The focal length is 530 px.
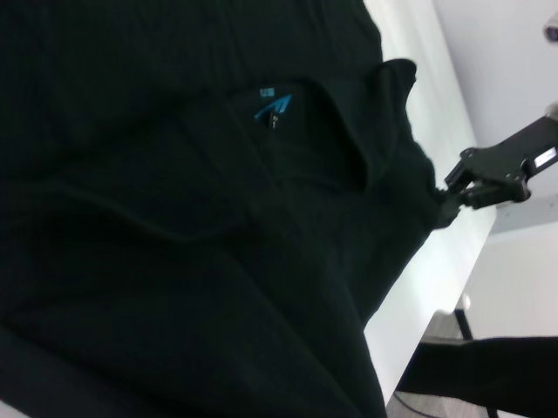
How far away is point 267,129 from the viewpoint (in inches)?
12.63

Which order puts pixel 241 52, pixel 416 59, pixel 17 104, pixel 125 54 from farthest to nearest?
pixel 416 59
pixel 241 52
pixel 125 54
pixel 17 104

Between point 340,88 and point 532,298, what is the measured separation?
0.982m

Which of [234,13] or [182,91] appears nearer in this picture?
[182,91]

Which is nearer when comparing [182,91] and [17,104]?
[17,104]

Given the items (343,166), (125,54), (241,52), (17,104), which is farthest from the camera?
(343,166)

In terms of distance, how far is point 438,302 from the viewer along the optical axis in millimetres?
506

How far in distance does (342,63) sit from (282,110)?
0.430ft

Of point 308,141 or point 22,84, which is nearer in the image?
point 22,84

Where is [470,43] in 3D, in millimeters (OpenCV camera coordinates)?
(308, -264, 836)

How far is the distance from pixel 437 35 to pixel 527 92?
167mm

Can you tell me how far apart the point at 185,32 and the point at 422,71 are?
47.0cm

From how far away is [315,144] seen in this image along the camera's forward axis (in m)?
0.372

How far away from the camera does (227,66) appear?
1.000 ft

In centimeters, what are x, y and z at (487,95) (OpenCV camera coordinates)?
(34.0, -18.5, 84.8)

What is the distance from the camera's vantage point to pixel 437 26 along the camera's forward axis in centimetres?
81.6

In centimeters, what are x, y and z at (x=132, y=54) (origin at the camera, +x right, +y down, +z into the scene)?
(-6.3, -7.1, 23.9)

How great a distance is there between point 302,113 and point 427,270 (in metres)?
0.225

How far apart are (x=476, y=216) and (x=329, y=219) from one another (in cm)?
43.8

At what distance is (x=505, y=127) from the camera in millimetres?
852

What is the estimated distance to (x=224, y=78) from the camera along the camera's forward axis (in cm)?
29.9

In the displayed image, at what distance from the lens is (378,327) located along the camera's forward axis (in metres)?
0.385

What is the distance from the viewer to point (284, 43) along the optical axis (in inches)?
14.72
